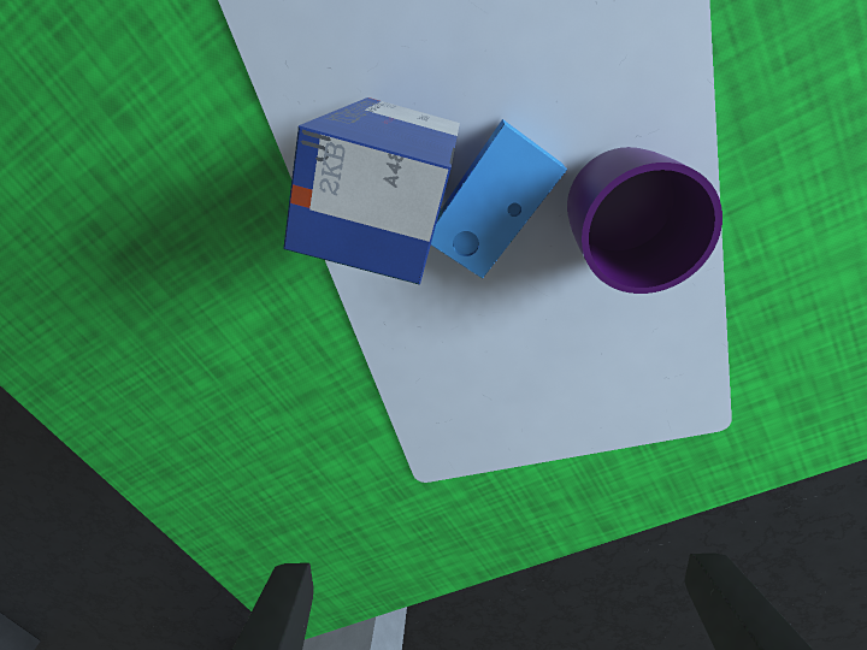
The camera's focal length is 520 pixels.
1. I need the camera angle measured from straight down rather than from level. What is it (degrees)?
28 degrees
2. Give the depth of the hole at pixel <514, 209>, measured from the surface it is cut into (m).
0.004 meters
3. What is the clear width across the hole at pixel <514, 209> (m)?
0.009 meters
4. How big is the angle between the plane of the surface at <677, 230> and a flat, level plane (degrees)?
87 degrees
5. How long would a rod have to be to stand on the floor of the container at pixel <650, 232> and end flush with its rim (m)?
0.057 meters
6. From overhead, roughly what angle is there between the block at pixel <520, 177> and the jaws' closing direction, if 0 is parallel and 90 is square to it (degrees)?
55 degrees
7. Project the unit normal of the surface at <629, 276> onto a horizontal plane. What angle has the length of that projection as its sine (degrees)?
90 degrees
